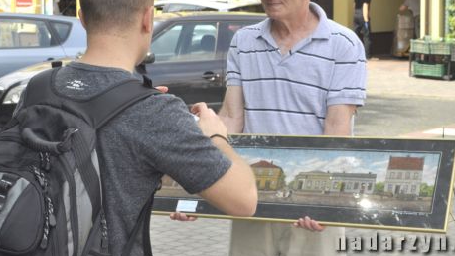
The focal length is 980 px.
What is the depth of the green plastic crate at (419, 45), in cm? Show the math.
Edge pixels: (410, 46), (429, 46)
Actual size ≈ 38.0 cm
Apparent size = 429 - 410 = 19 px
Depth = focal length × actual size / apparent size = 980 × 38.0 / 19 = 1960.0 cm
